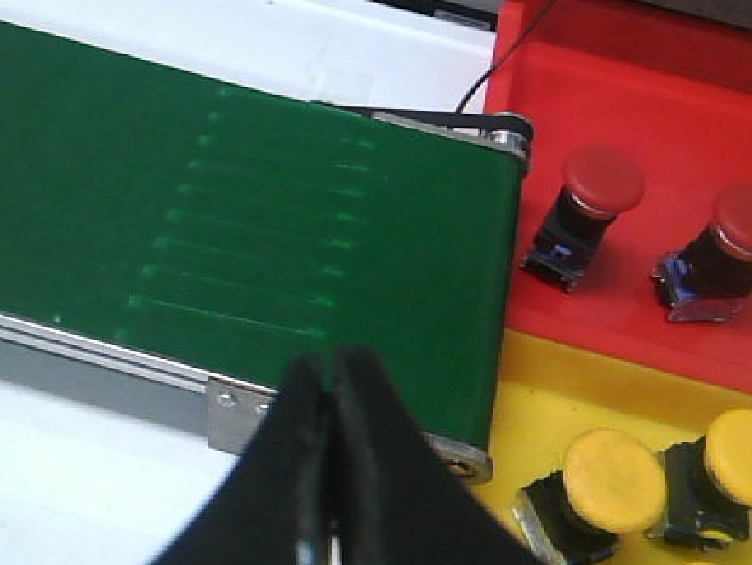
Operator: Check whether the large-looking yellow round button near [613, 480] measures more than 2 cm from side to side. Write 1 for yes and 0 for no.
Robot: 1
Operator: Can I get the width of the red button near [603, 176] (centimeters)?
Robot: 3.7 cm
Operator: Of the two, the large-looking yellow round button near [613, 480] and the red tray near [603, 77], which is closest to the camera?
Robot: the large-looking yellow round button
